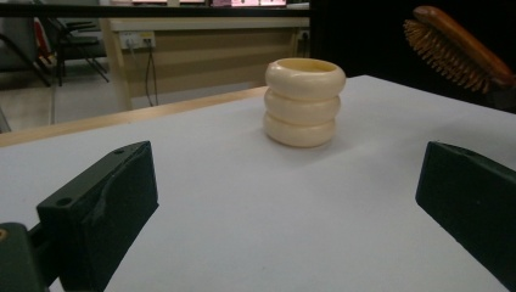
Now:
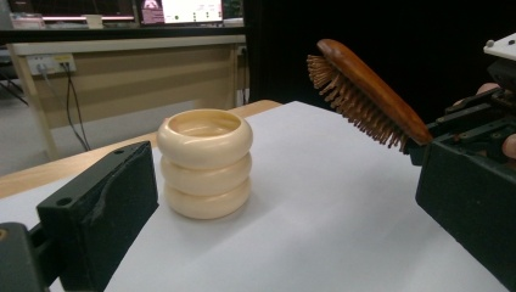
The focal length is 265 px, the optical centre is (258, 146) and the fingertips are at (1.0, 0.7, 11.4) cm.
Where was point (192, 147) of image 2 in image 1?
[298, 80]
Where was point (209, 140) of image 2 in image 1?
[312, 75]
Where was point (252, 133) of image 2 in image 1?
[344, 79]
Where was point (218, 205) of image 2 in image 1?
[310, 134]
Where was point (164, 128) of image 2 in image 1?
[275, 64]
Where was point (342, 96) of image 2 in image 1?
[433, 46]
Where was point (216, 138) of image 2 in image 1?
[317, 74]
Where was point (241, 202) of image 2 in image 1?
[327, 138]
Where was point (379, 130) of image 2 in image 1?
[464, 72]
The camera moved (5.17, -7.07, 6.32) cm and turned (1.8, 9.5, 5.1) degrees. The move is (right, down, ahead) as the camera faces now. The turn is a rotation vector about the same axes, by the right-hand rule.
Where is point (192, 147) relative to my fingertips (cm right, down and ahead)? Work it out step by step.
Same point in image 1: (298, 80)
Lens distortion: small
With the camera's turn undone = (298, 80) rotated by (-1.8, -9.5, -5.1) degrees = (248, 88)
Parallax in y = 88 − 147 = -59 px
Pixels from centre = 88 − 146 = -58 px
Depth = (focal length × move down − pixels from centre × move ahead) / parallax = (265 × (-7.07) − (-58) × 6.32) / (-59) = (-1873.55 − (-366.56)) / (-59) = -1506.99 / (-59) = 25.5 cm
Right of the camera = (x − centre x) × depth / focal length = (192 − 258) × 25.5 / 265 = -6.4 cm
Down from the camera = (y − centre y) × depth / focal length = (147 − 146) × 25.5 / 265 = 0.1 cm
From the fingertips = (right, down, depth) − fingertips = (-6.4, 0.1, 25.5) − (1.0, 0.7, 11.4) = (-7.4, -0.6, 14.1) cm
Is that point where the fingertips would close? no
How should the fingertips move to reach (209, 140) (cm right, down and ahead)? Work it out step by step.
Same point in image 1: (312, 75)
Lens distortion: small
With the camera's turn undone = (312, 75) rotated by (-1.8, -9.5, -5.1) degrees = (261, 83)
Parallax in y = 83 − 140 = -57 px
Pixels from centre = 83 − 146 = -63 px
Depth = (focal length × move down − pixels from centre × move ahead) / parallax = (265 × (-7.07) − (-63) × 6.32) / (-57) = (-1873.55 − (-398.16)) / (-57) = -1475.39 / (-57) = 25.9 cm
Right of the camera = (x − centre x) × depth / focal length = (209 − 258) × 25.9 / 265 = -4.8 cm
Down from the camera = (y − centre y) × depth / focal length = (140 − 146) × 25.9 / 265 = -0.6 cm
From the fingertips = (right, down, depth) − fingertips = (-4.8, -0.6, 25.9) − (1.0, 0.7, 11.4) = (-5.8, -1.3, 14.5) cm
Is that point where the fingertips would close? no
